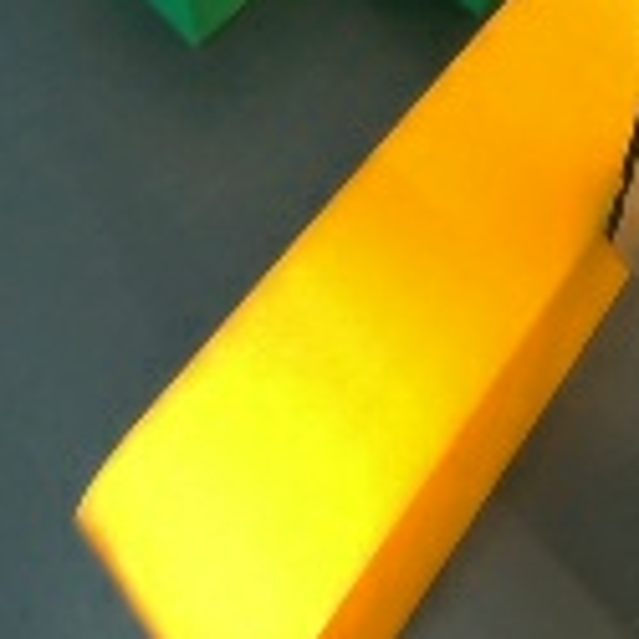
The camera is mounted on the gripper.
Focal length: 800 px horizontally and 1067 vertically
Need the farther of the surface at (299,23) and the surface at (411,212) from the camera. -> the surface at (299,23)
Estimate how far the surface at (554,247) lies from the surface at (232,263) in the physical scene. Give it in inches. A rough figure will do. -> 3 inches
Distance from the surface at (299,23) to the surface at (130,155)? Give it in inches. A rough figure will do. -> 2 inches
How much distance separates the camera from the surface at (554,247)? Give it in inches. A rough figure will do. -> 5 inches
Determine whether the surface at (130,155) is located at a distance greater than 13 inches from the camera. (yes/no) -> no
